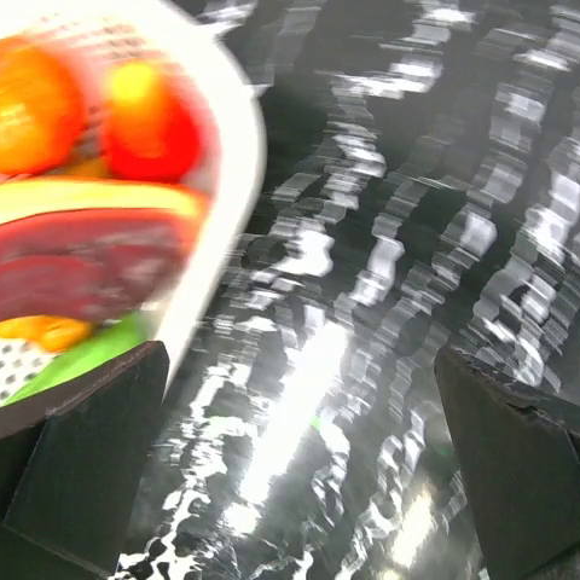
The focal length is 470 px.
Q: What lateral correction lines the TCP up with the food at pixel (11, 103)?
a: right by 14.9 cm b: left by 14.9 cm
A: b: left by 14.9 cm
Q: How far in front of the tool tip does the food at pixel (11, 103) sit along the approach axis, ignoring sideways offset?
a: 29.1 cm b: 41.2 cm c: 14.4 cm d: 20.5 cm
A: c: 14.4 cm
